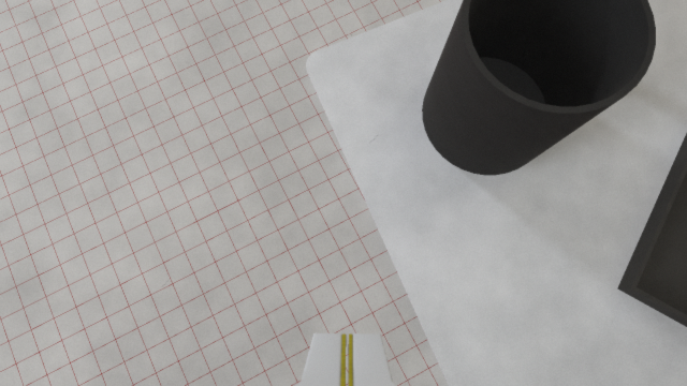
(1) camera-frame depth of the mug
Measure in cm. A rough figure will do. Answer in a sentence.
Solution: The scene depth at the mug is 28cm.
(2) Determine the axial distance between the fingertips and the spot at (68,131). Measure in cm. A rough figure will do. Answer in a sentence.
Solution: In the gripper's forward direction, the gap from the tips to the spot at (68,131) measures 19cm.
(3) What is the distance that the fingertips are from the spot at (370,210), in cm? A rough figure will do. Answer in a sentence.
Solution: The spot at (370,210) sits 16cm from the gripper's fingertips.
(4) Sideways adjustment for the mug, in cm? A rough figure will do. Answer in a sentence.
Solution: The off-center distance of the mug from the gripper centerline is 12cm right.
